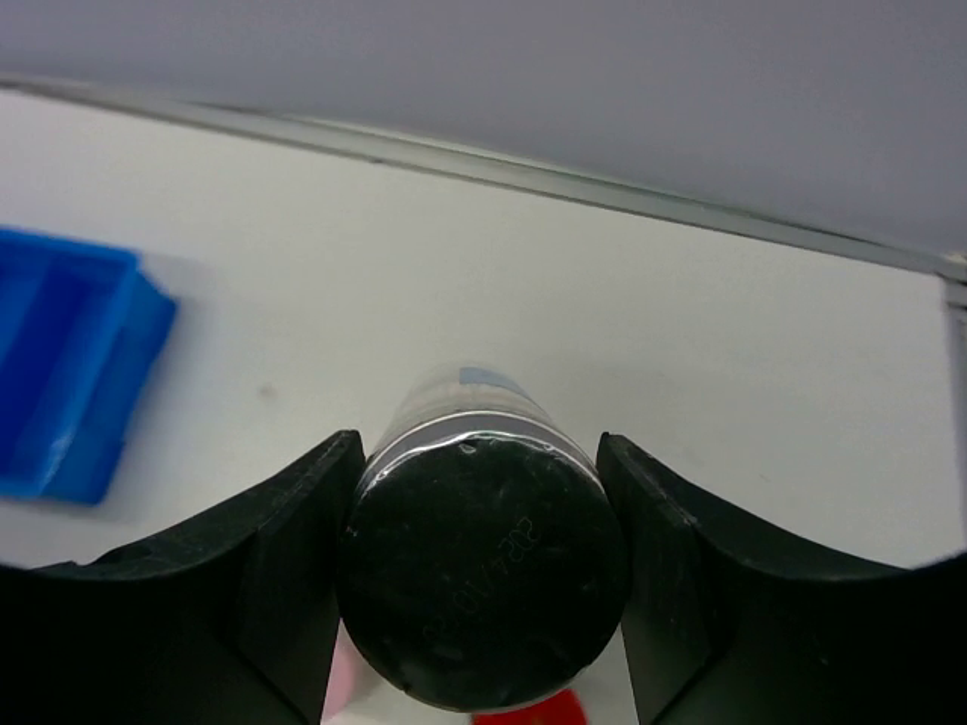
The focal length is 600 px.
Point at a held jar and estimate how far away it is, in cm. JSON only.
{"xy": [481, 583], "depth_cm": 10.5}
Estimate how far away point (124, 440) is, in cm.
48.7
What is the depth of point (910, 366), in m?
0.56
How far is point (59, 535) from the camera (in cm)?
47.4
